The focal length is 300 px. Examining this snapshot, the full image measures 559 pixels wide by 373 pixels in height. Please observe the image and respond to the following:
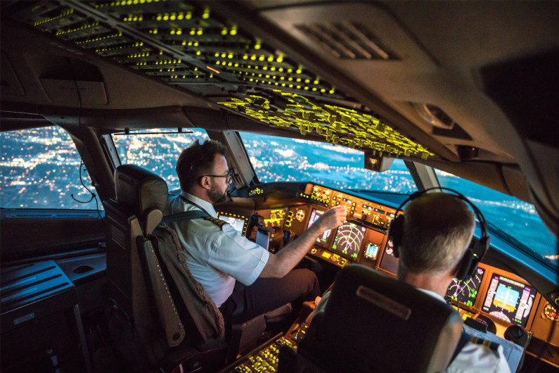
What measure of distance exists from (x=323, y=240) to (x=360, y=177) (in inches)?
25.7

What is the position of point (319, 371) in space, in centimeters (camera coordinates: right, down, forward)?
(11, 53, 86)

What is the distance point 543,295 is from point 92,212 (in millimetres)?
4057

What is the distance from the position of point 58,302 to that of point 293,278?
162 centimetres

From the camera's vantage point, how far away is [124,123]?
3.00 m

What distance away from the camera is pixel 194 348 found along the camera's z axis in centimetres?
166

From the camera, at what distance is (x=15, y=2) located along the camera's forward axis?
3.64ft

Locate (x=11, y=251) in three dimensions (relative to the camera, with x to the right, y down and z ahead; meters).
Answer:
(-2.49, 0.61, 2.80)

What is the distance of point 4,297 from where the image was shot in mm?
1941

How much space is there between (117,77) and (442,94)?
2.28m

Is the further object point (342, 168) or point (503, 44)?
point (342, 168)

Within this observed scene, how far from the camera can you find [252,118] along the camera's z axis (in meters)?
2.29

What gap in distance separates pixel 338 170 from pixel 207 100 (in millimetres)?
1378

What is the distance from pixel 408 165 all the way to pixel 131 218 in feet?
7.14

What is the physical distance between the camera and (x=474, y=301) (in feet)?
6.47

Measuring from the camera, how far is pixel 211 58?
978 millimetres

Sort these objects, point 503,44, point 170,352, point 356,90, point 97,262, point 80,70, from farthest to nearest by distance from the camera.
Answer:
point 97,262 → point 80,70 → point 170,352 → point 356,90 → point 503,44

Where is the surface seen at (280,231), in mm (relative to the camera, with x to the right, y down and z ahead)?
(7, 416, 2799)

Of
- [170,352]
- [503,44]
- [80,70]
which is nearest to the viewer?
[503,44]

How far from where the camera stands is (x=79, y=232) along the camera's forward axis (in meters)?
3.26

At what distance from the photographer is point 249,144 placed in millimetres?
3447

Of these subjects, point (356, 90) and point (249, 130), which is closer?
point (356, 90)

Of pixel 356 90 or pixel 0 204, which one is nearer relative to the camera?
pixel 356 90
